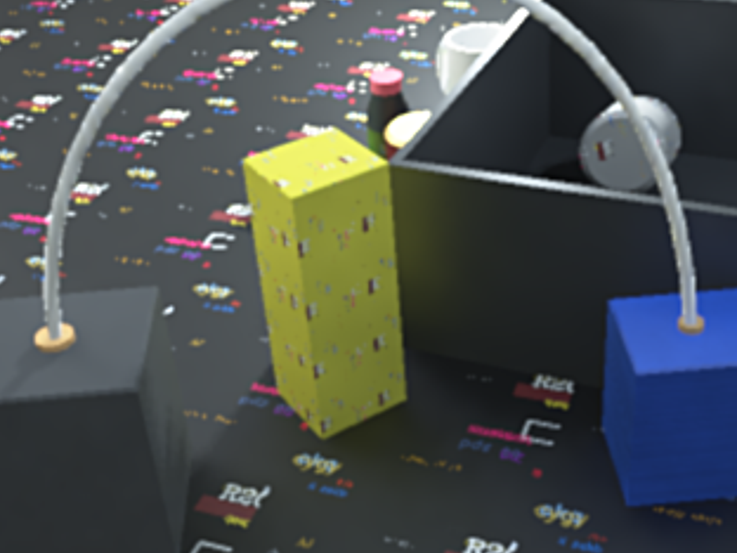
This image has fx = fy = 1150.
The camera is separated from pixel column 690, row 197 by 1.105 m.
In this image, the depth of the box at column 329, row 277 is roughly 0.793 m.
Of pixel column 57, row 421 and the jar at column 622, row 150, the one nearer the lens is pixel column 57, row 421.
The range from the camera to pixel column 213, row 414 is 0.894 m.
